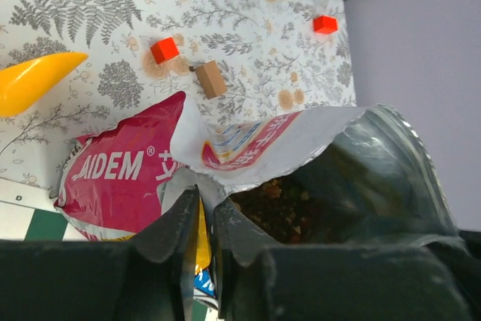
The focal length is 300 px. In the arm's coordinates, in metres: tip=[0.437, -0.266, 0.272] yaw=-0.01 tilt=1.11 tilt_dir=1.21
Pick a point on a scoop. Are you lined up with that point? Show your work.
Scoop: pixel (2, 91)
Where the gripper would land if lowered vertically: (82, 192)
Offset right in the picture: about -0.088 m
Offset up in the picture: about 0.091 m
Picture right, in the arm's axes = (cos(yaw), sin(yaw)) = (cos(-0.01), sin(-0.01)) = (1.000, -0.010)
Picture up, in the arm's axes = (-sin(yaw), cos(yaw)) = (0.010, 1.000)
Move = offset right * picture right + offset up * picture up = -0.088 * (1.000, -0.010) + 0.091 * (0.010, 1.000) = (-0.087, 0.092) m
New position = tip + move = (0.437, -0.266) + (-0.087, 0.092) = (0.350, -0.174) m
Distance to move = sqrt((-0.087)^2 + 0.092^2) = 0.127 m
Lined up (within 0.02 m)? 0.127 >= 0.02, so no
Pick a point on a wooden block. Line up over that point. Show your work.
Wooden block: pixel (208, 73)
Where the gripper would land if lowered vertically: (82, 192)
Offset right in the picture: about 0.157 m
Offset up in the picture: about 0.173 m
Picture right, in the arm's axes = (cos(yaw), sin(yaw)) = (cos(-0.01), sin(-0.01)) = (1.000, -0.010)
Picture up, in the arm's axes = (-sin(yaw), cos(yaw)) = (0.010, 1.000)
Move = offset right * picture right + offset up * picture up = 0.157 * (1.000, -0.010) + 0.173 * (0.010, 1.000) = (0.159, 0.171) m
New position = tip + move = (0.437, -0.266) + (0.159, 0.171) = (0.596, -0.095) m
Distance to move = sqrt(0.159^2 + 0.171^2) = 0.233 m
Lined up before moving (within 0.02 m)? 0.233 >= 0.02, so no
